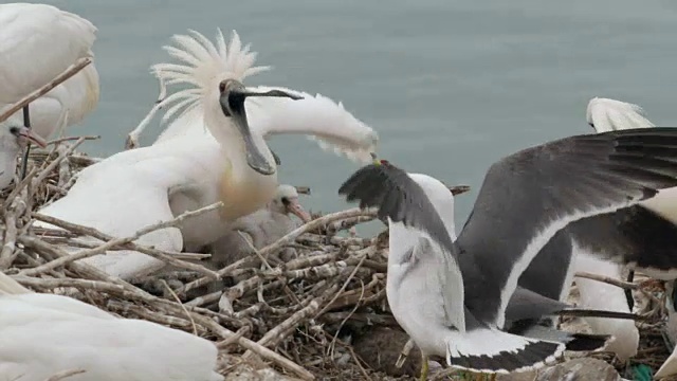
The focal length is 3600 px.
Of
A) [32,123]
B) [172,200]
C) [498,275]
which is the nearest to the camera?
[498,275]

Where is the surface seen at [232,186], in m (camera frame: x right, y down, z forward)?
(-0.52, -0.02, 17.45)

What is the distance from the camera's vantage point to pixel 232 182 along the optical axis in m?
17.5

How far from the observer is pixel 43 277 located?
1448 cm

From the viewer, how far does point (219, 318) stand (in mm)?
15578

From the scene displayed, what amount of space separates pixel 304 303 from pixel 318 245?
1597mm

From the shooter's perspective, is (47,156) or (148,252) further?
(47,156)

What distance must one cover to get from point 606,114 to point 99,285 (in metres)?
5.02

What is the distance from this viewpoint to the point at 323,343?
16328mm

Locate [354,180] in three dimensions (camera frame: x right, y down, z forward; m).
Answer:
(0.06, -0.04, 12.82)

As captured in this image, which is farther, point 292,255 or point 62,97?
point 62,97

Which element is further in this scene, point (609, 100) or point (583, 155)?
point (609, 100)

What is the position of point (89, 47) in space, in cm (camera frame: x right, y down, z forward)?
(-143, -82, 2069)

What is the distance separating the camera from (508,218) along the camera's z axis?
1459 cm

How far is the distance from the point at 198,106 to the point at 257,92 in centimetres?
134

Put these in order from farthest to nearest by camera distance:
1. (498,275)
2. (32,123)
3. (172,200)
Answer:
(32,123) → (172,200) → (498,275)

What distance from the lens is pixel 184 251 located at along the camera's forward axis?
683 inches

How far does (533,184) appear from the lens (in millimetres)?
14555

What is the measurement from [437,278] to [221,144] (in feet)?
12.2

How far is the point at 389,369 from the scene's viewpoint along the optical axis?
1672 cm

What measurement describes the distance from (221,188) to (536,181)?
3.27 m

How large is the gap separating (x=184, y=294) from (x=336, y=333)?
85 centimetres

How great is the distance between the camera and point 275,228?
18.1 m
